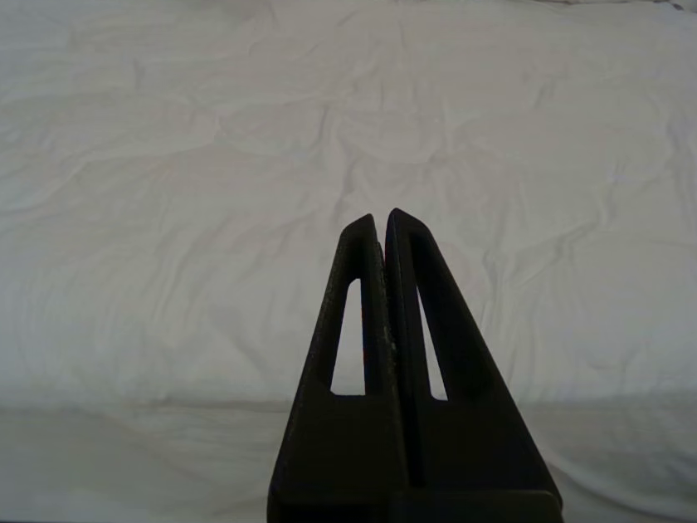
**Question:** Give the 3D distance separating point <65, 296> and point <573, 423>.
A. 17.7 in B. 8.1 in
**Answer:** A.

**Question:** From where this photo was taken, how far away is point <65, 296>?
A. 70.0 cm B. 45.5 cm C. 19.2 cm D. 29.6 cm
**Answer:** B.

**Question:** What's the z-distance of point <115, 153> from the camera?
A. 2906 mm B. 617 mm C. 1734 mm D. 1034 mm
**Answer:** B.

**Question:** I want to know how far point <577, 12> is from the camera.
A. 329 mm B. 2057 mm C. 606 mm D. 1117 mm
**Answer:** D.

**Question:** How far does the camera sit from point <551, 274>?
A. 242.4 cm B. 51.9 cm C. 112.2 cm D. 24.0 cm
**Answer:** B.

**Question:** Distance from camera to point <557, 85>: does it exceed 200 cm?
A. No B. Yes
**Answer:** A.

